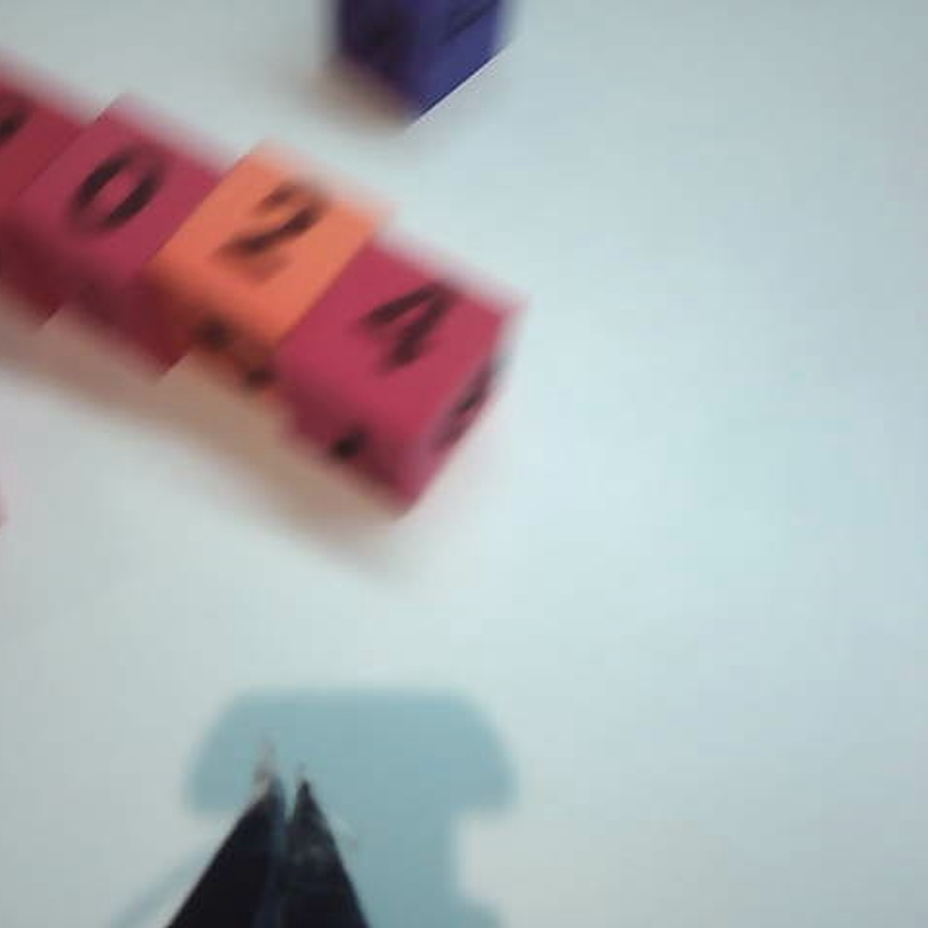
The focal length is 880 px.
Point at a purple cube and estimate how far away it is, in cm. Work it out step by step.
Location: (424, 47)
Opposite edges: (345, 56), (492, 56)
Apparent size = 492 − 345 = 147 px
True size ≈ 5.8 cm
Depth = focal length × true size ÷ apparent size = 880 × 5.8 ÷ 147 = 34.7 cm
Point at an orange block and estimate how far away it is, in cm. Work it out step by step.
Location: (261, 250)
Opposite edges: (196, 341), (310, 178)
Apparent size = √((310 − 196)² + (341 − 178)²) = 199 px
True size ≈ 6.2 cm
Depth = focal length × true size ÷ apparent size = 880 × 6.2 ÷ 199 = 27.4 cm
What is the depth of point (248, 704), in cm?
25.8
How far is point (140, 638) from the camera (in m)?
0.267
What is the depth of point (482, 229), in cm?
32.3
